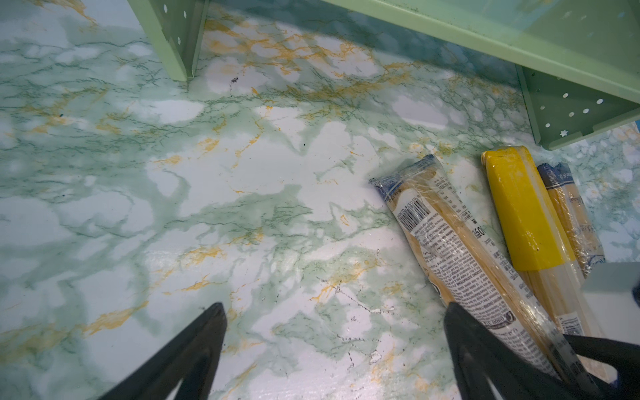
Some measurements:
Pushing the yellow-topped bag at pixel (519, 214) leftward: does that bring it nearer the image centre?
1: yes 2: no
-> 1
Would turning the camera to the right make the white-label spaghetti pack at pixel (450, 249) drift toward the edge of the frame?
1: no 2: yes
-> 1
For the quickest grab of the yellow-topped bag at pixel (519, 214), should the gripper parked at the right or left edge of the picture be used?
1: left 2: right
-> 2
